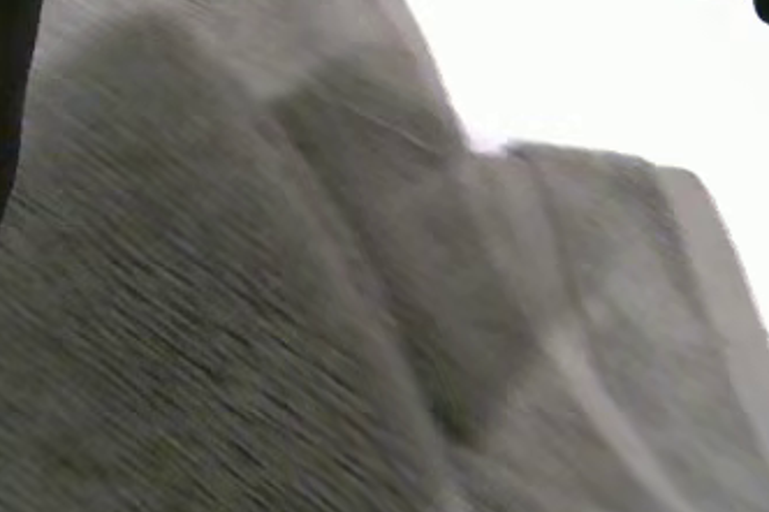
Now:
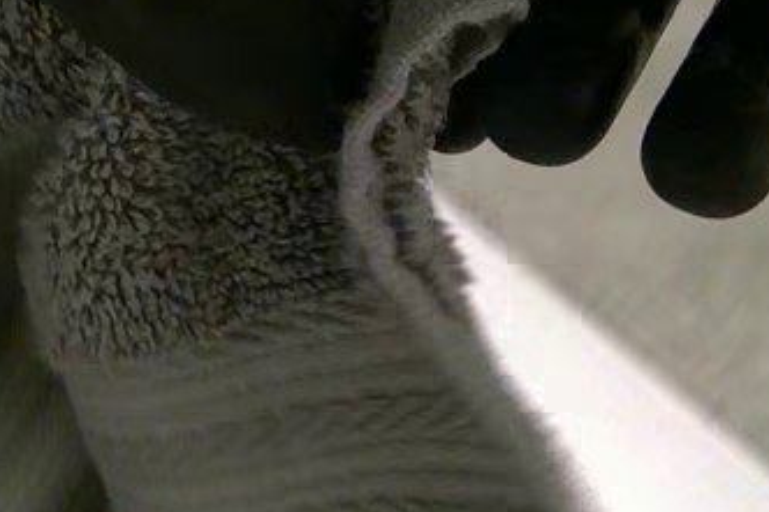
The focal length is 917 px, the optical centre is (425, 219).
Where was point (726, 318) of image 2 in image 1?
out of view
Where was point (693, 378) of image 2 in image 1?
out of view
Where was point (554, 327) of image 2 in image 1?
out of view
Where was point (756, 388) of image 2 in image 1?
out of view
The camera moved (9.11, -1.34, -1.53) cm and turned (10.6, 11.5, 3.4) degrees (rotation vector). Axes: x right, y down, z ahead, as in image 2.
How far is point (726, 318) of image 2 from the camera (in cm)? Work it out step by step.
Same point in image 1: out of view, so can't triangulate
Depth by eye ~ 64.3 cm
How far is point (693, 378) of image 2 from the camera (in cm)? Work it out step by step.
Same point in image 1: out of view, so can't triangulate
Depth by eye ~ 66.1 cm
